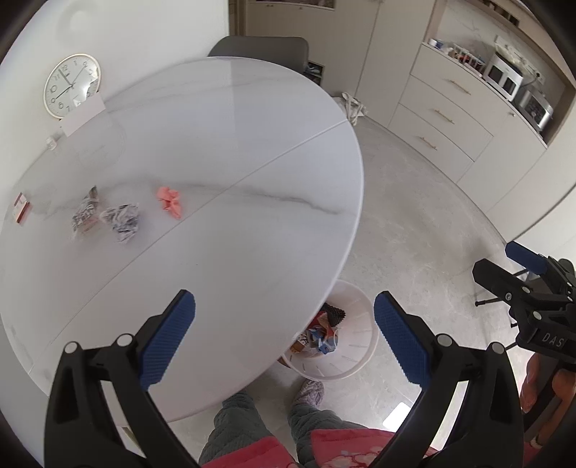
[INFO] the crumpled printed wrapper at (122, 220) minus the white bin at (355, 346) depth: -10.0 inches
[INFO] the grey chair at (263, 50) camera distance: 27.3 inches
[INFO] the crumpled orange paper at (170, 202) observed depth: 12.8 inches
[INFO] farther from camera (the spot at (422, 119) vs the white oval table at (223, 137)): the spot at (422, 119)
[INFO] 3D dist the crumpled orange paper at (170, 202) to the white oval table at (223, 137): 7.4 inches
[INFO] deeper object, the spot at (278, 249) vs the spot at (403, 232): the spot at (403, 232)
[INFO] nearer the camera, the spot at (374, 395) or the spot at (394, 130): the spot at (374, 395)
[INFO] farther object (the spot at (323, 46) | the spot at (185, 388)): the spot at (323, 46)
